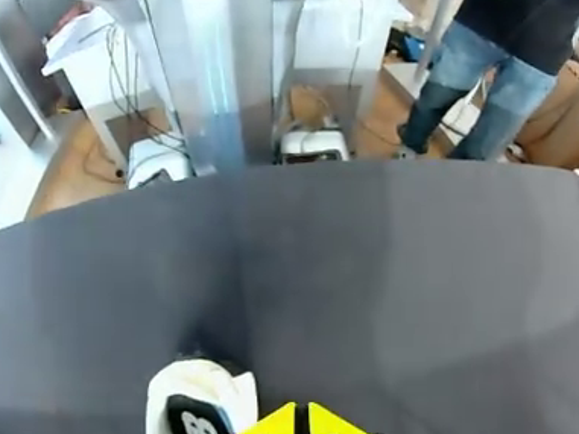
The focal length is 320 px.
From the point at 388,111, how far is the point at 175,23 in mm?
1480

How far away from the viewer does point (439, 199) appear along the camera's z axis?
1.380 ft

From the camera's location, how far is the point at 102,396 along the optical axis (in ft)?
0.90

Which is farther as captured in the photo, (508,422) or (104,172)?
(104,172)

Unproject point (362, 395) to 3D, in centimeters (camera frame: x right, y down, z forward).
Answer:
(7.5, 18.0, 28.5)

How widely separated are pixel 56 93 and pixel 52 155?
59.6 centimetres

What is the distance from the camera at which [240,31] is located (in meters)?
0.52

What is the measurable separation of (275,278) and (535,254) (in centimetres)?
38.8

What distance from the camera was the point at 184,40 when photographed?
51.9cm

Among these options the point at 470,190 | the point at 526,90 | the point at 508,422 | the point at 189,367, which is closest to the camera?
the point at 189,367

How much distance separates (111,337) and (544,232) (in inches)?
25.15

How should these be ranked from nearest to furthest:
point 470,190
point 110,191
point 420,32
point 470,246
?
point 470,246
point 470,190
point 110,191
point 420,32

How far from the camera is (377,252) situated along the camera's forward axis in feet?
1.22

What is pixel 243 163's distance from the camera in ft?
2.72

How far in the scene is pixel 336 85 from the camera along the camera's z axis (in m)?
1.15

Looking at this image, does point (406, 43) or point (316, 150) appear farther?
point (406, 43)

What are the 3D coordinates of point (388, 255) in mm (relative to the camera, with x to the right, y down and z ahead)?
(118, 44, 371)

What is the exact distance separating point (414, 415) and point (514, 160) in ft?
6.16

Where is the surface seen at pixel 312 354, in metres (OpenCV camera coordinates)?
(0.023, 0.141, 0.309)

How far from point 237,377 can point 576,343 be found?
478 mm

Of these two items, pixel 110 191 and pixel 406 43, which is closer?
pixel 110 191

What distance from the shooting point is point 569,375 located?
0.919ft

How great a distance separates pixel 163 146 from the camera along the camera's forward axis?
104.4 cm
